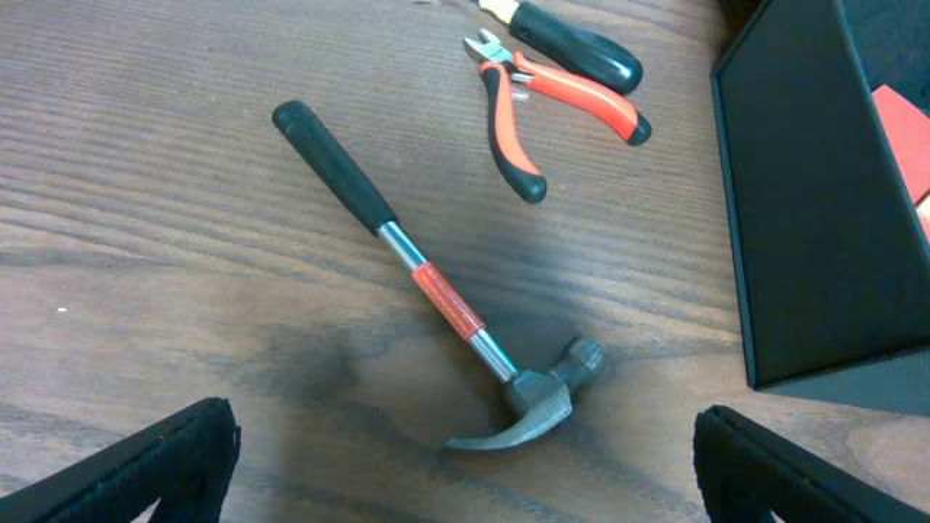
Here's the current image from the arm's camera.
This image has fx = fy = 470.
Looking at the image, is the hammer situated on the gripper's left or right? right
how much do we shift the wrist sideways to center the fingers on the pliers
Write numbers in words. right: two centimetres
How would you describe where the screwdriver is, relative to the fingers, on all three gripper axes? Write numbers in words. right: six centimetres, up: six centimetres, forward: twenty centimetres
